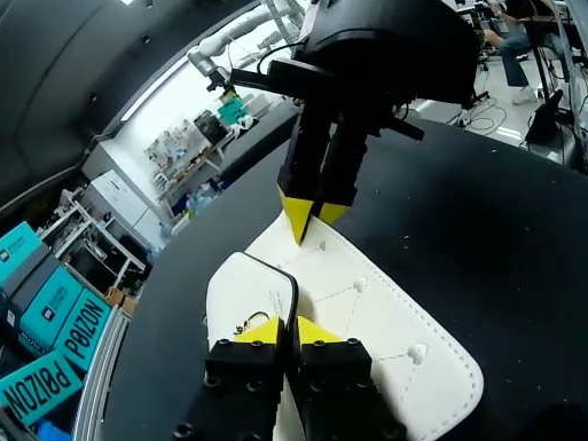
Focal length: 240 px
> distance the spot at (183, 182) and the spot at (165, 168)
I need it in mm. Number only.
661
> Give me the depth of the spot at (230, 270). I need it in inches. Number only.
8.1
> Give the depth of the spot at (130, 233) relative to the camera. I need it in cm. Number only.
342.1
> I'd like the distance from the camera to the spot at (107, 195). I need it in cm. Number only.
326.6
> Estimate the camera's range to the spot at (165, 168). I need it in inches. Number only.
184.4
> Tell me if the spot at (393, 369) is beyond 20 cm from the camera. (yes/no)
no
